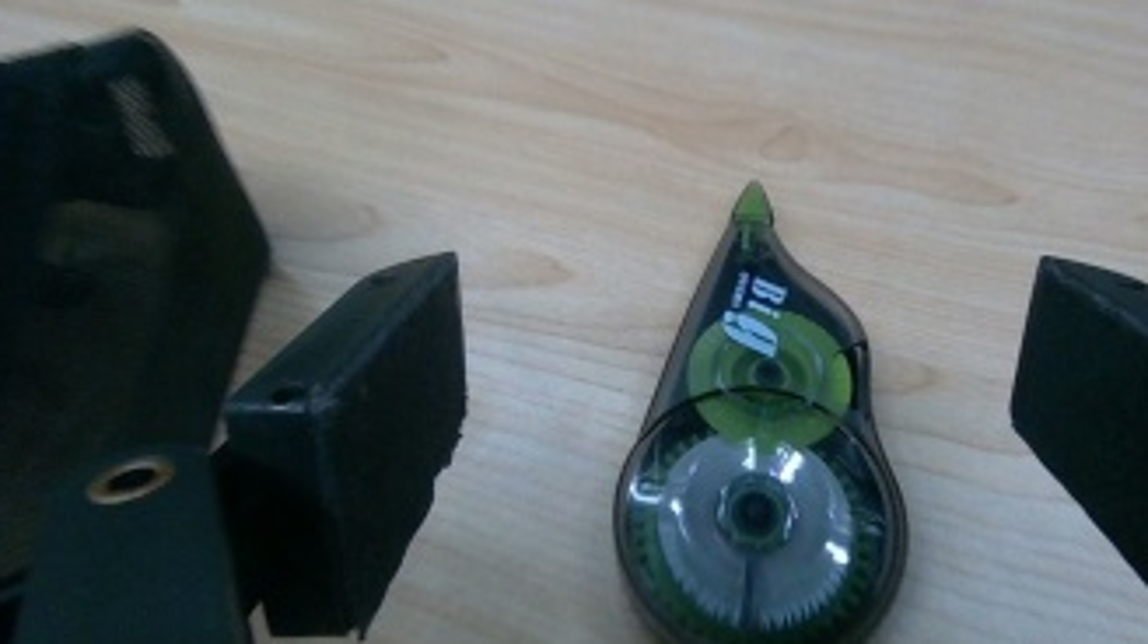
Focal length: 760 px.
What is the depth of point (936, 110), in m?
0.208
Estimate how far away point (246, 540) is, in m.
0.068
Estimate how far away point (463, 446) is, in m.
0.150
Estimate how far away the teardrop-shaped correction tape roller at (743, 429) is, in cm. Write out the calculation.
Physical size ≈ 4.6 cm
Endpoints: (657, 395), (897, 491)
Apparent size = √((897 - 657)² + (491 - 395)²) = 258 px
Depth = focal length · physical size / apparent size = 760 · 4.6 / 258 = 13.6 cm
